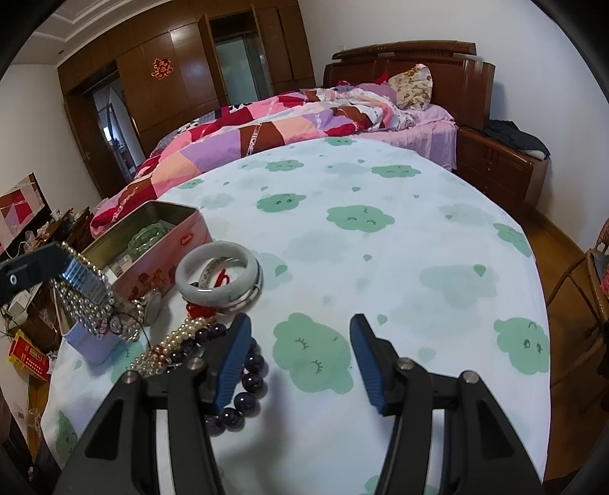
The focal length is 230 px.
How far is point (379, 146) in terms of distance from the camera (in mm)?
365

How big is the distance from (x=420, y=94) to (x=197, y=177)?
1.432m

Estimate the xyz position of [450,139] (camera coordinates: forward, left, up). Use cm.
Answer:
(98.3, -86.6, 68.0)

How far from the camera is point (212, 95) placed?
2.419 m

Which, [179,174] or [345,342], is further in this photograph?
[179,174]

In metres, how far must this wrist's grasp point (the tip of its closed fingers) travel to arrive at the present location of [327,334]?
0.031

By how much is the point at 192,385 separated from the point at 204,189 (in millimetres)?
377

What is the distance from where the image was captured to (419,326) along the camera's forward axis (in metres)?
0.135

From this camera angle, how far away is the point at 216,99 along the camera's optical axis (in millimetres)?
2479

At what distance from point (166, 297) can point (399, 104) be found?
1552 mm

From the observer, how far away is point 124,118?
9.545 ft

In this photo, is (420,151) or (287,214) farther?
(420,151)

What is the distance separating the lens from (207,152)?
2.632ft

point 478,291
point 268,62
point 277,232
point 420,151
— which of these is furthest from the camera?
point 268,62

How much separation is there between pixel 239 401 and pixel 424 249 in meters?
0.184

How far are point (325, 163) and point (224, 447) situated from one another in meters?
0.372

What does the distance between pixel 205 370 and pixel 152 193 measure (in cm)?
92.2

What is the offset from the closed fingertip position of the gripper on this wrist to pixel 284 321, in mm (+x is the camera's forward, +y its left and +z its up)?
(36, 11, -8)

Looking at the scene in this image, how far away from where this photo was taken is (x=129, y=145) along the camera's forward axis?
329.3cm

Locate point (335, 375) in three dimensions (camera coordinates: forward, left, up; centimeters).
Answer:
(12.7, -2.3, -6.9)

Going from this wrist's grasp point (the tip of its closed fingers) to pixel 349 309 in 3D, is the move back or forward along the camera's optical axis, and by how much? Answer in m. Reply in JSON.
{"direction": "forward", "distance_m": 0.031}

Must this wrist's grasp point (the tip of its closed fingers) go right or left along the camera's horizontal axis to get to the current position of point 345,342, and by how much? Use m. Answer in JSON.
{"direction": "right", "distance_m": 0.030}

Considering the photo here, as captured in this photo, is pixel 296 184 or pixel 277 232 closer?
pixel 277 232

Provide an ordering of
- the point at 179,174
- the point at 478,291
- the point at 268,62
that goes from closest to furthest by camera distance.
1. the point at 478,291
2. the point at 179,174
3. the point at 268,62

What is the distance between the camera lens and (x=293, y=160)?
1.250 feet

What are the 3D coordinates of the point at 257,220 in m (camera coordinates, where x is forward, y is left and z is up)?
(0.271, 0.047, 0.046)

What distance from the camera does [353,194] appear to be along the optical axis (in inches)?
10.54
